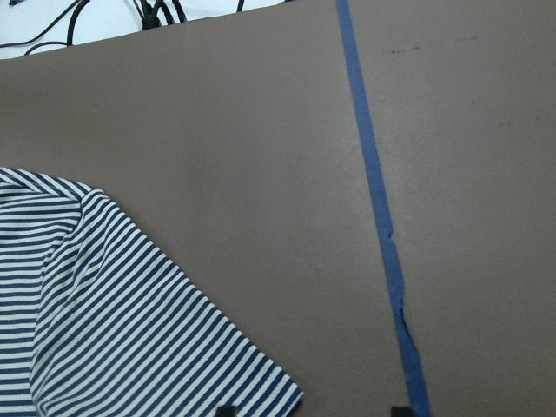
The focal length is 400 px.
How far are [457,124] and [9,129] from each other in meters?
0.363

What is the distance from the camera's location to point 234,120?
31.0 centimetres

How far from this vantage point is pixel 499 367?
0.213 m

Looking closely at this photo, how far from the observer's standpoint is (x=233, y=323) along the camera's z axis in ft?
0.809

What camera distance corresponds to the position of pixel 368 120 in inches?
11.43

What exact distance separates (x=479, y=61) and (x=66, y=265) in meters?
0.329

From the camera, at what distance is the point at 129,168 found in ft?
1.011

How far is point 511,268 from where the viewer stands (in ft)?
0.765

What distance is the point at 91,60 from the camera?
0.364 meters

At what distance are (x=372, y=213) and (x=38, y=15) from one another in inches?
23.35

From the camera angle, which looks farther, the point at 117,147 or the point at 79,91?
the point at 79,91

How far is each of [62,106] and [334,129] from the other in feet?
0.774

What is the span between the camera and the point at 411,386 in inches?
8.52

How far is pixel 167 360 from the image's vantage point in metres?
0.243

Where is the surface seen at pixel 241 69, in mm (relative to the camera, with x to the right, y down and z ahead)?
(-31, -113, 330)

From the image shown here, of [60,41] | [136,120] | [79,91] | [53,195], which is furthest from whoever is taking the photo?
[60,41]

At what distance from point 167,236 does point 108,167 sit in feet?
0.270

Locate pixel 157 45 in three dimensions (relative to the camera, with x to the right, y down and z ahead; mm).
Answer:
(-108, -144, 358)

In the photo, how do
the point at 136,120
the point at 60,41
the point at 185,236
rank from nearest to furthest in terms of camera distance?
the point at 185,236 → the point at 136,120 → the point at 60,41

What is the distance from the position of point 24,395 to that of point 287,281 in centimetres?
17.8

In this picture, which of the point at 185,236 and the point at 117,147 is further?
the point at 117,147

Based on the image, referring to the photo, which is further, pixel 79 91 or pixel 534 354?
pixel 79 91

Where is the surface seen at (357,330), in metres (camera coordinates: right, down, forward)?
(0.045, 0.071, 0.233)
